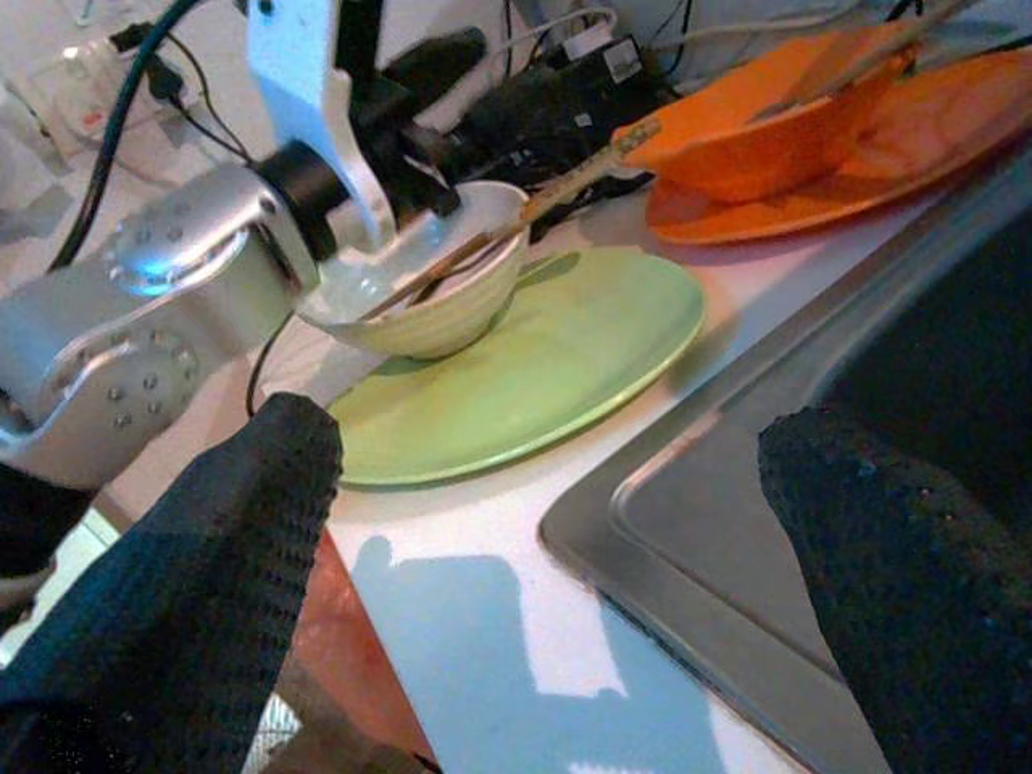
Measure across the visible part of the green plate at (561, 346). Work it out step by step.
Physical size ~ 20.5 cm
Edge pixels: (347, 482), (684, 269)
Apparent size = sqrt((684 - 347)**2 + (482 - 269)**2) = 399 px
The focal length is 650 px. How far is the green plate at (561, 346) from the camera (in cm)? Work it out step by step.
Distance from the camera = focal length * physical size / apparent size = 650 * 20.5 / 399 = 33.4 cm
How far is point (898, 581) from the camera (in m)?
0.069
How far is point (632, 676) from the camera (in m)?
0.172
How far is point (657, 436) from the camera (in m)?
0.252
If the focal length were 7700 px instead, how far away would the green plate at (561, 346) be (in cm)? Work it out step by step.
Distance from the camera = focal length * physical size / apparent size = 7700 * 20.5 / 399 = 395.6 cm
